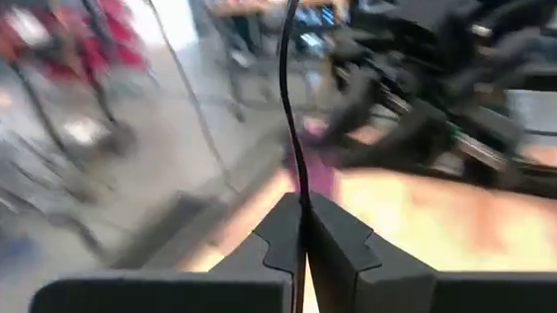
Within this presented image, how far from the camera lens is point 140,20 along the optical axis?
160.29 inches

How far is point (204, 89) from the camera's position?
4052 millimetres

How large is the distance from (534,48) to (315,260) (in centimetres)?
29.8

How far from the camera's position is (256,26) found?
3295 mm

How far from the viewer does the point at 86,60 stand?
107.37 inches

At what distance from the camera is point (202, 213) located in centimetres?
95.4

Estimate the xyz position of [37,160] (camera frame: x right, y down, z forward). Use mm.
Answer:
(-2098, 34, 2725)

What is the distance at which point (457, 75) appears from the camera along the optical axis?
24.6 centimetres

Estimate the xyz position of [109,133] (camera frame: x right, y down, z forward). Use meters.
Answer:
(-1.508, -0.203, 2.813)

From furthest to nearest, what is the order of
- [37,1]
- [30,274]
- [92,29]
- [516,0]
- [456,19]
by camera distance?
[92,29], [37,1], [30,274], [516,0], [456,19]

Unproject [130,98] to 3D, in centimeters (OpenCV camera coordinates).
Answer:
(-194.0, -76.7, 415.2)

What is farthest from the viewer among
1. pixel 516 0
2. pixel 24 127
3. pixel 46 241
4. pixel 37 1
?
pixel 24 127

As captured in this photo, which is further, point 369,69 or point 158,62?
point 158,62

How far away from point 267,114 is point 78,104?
200.2 cm

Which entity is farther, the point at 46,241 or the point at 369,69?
the point at 46,241

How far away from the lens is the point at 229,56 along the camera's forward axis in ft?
10.22

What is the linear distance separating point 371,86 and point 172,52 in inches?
187.82

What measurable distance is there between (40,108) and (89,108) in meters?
0.81

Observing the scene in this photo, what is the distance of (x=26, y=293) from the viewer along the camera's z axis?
155.0cm

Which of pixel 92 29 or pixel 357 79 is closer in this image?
pixel 357 79

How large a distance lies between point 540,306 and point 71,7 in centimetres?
313.6

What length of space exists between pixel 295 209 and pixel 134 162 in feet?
9.25

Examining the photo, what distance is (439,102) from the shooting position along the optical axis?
24.6 cm
